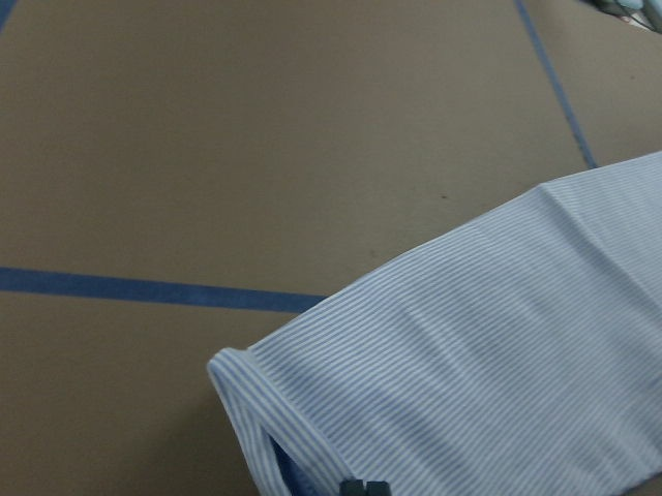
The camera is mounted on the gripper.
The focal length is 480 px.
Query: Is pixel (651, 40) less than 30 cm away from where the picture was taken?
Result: no
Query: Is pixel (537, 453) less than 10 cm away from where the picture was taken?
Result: no
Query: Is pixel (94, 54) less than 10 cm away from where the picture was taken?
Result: no
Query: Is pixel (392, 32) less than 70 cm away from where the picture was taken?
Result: yes
